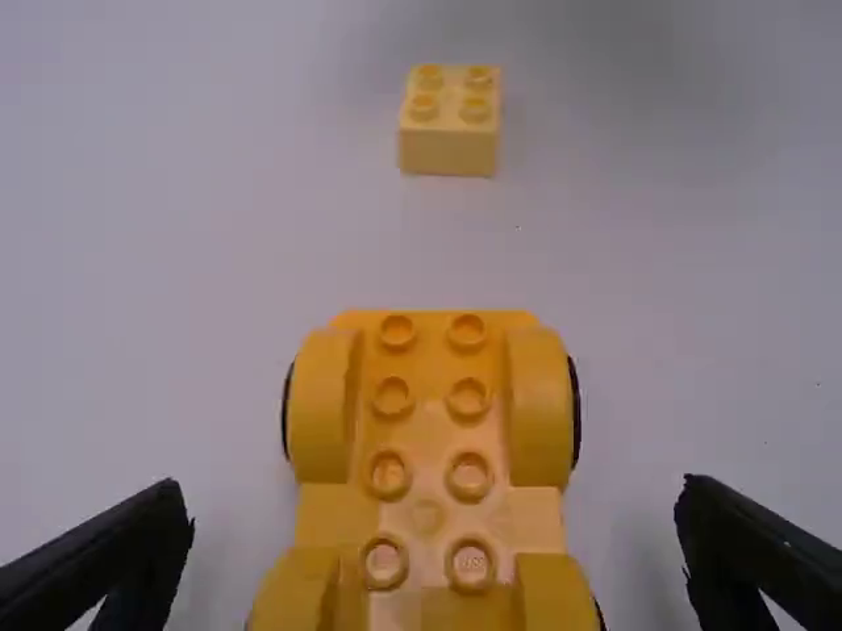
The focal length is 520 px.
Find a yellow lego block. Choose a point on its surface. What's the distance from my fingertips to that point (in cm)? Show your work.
Where the fingertips would meet: pixel (434, 506), depth ≈ 9.5 cm
Yellow lego block: pixel (449, 137), depth ≈ 16.3 cm
Ahead = object depth − fingertip depth = 16.3 − 9.5 = 6.8 cm
Right of the fingertips ≈ 0.5 cm
Down from the fingertips ≈ -9.3 cm
Total distance = √(ahead² + right² + down²) = √(6.8² + 0.5² + (-9.3)²) = 11.5 cm
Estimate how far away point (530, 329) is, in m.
0.11
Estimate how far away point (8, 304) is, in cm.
15.4
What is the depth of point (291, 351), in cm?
14.2
